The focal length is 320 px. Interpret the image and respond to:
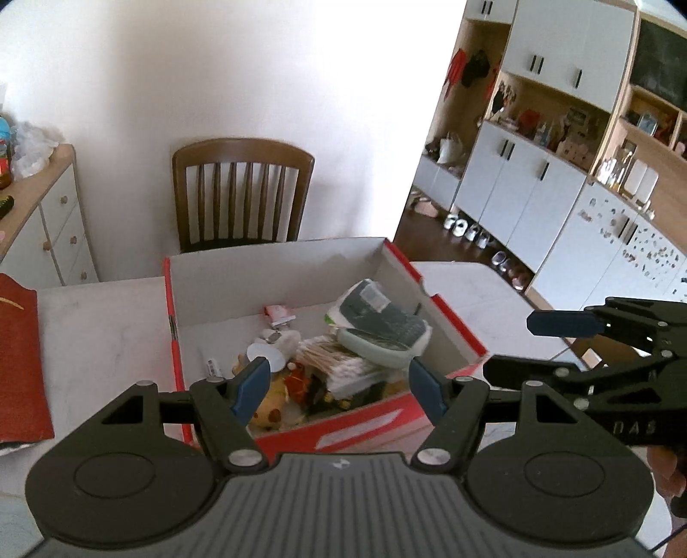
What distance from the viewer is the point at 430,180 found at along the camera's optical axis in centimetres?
278.1

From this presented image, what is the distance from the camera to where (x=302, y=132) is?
98.0 cm

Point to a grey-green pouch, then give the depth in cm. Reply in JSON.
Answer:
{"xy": [382, 320], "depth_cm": 33.2}

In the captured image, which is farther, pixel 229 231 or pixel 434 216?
pixel 434 216

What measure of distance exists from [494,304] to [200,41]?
99.7 cm

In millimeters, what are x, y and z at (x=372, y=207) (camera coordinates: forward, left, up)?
(1312, -134, 328)

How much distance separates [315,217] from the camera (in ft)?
4.035

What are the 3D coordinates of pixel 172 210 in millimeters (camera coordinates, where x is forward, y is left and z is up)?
(962, 563, 255)

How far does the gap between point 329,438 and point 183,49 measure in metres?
0.985

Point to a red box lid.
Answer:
[19, 356]

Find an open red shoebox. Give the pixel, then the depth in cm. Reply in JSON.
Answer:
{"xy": [373, 419], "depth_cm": 25.0}

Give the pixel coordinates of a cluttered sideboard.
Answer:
(47,215)

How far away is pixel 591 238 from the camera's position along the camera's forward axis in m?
1.521

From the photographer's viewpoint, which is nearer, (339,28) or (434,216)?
(339,28)

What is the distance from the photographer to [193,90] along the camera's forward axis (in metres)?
0.740

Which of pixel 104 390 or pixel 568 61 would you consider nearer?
pixel 104 390

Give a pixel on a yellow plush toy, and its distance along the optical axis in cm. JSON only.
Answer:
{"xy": [270, 410], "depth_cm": 27.3}

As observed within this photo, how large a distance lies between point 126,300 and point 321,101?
86.5cm

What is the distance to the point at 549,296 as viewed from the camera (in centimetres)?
186.5

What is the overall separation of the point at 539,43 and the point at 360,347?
2.502 metres

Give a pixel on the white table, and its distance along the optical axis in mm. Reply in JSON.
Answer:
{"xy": [98, 326], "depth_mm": 325}

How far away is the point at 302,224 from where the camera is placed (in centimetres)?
122.7

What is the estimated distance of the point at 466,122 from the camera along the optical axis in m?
2.518
